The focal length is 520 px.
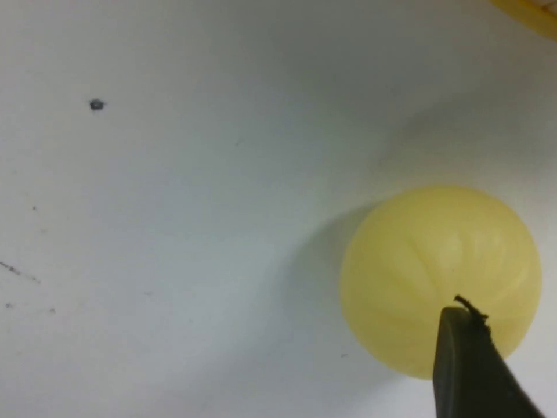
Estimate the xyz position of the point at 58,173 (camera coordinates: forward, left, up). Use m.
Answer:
(0.165, 0.066, 0.011)

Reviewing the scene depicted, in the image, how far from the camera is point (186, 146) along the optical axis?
0.521 feet

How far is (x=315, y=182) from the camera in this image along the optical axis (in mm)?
156

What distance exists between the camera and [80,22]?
155 millimetres

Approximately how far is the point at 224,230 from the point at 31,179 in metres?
0.061

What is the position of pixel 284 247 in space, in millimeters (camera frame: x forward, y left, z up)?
(162, -2, -12)

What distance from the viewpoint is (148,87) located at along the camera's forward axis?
0.157 m

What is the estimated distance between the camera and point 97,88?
15.9 cm

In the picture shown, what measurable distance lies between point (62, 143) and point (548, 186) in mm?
144

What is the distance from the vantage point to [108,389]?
0.588 ft

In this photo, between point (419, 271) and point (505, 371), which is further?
point (419, 271)

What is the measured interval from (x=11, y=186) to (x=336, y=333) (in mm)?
110

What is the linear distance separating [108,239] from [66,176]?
23 millimetres

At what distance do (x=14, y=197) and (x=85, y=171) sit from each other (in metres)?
0.024

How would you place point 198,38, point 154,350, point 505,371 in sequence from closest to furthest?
point 505,371 → point 198,38 → point 154,350

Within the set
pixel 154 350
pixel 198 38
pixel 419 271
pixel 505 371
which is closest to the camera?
pixel 505 371

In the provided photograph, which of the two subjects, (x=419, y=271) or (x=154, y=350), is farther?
(x=154, y=350)

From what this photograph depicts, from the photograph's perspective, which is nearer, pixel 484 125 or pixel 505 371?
pixel 505 371

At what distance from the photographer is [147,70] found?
156mm

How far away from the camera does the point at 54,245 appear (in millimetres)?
171

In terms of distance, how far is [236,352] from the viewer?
0.171 m

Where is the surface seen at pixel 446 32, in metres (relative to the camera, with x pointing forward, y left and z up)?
(0.144, -0.047, 0.049)

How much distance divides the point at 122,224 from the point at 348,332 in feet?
0.257
